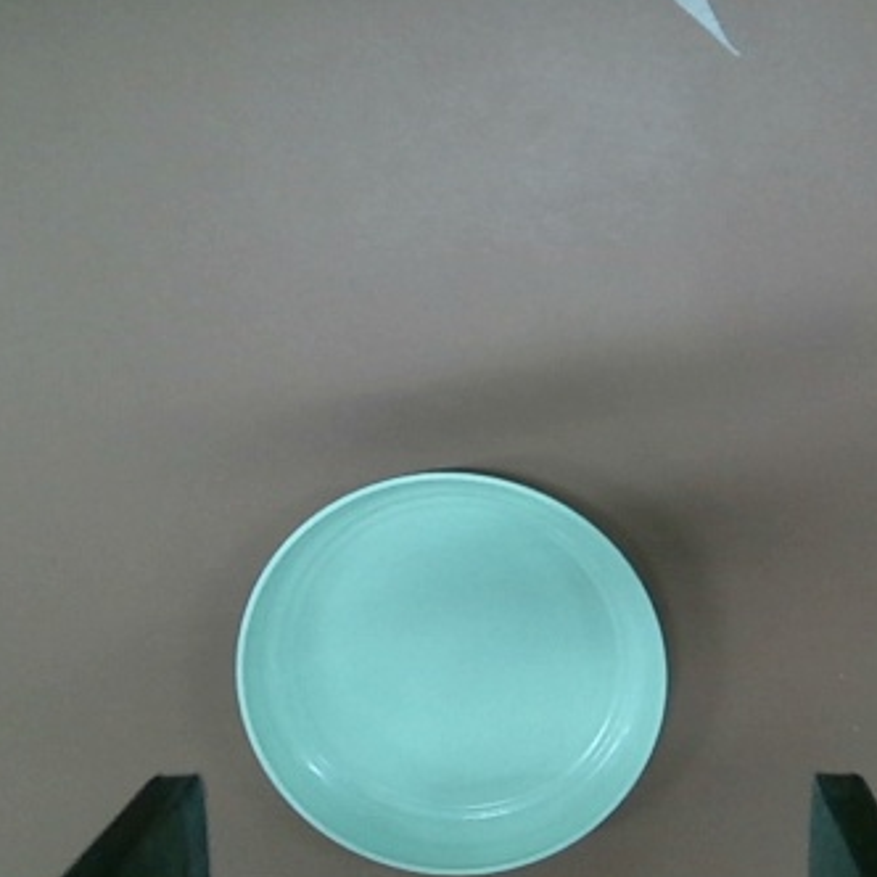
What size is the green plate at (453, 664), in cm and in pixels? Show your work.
Actual size: about 19.7 cm
Opposite edges: (239, 673), (664, 673)
Size in the image = 664 - 239 = 425 px
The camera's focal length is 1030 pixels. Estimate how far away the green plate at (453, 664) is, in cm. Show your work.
Depth = focal length * actual size / size in the image = 1030 * 19.7 / 425 = 47.7 cm
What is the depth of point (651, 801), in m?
0.507
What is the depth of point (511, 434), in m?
0.477
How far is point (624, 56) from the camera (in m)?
0.449
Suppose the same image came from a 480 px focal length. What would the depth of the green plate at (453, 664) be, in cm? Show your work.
Depth = focal length * actual size / size in the image = 480 * 19.7 / 425 = 22.2 cm
